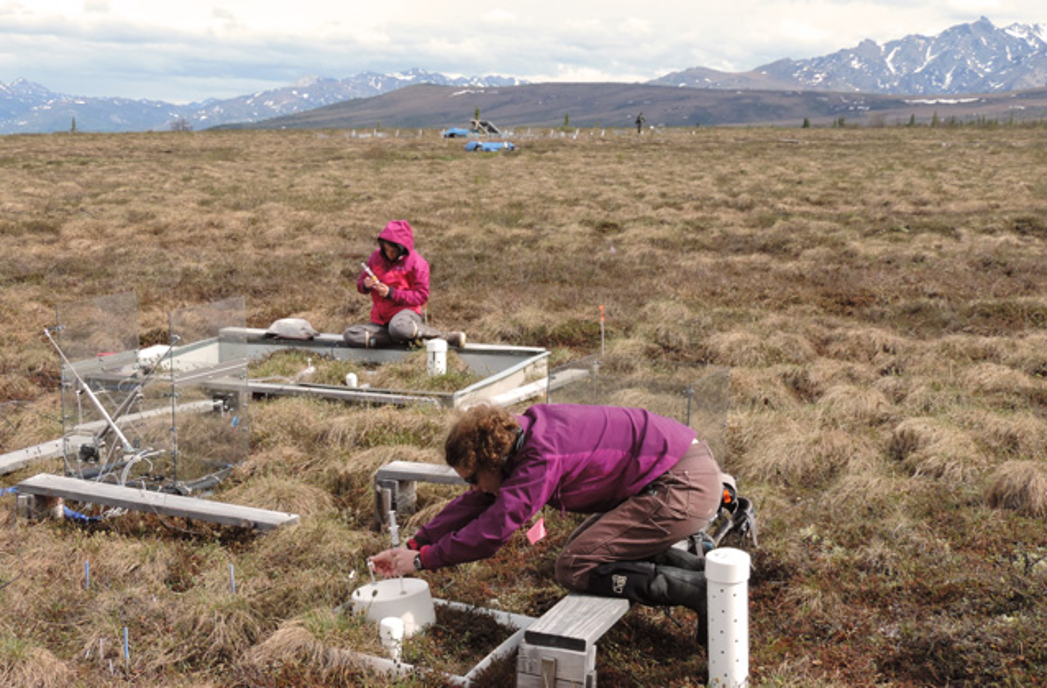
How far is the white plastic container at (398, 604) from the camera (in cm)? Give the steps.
Opposite edges: (351, 606), (434, 606)
Physical size ≈ 37.8 cm
Size in the image = 434 - 351 = 83 px
Focal length ≈ 920 px
Distance from the camera = focal length · physical size / size in the image = 920 · 37.8 / 83 = 419.0 cm
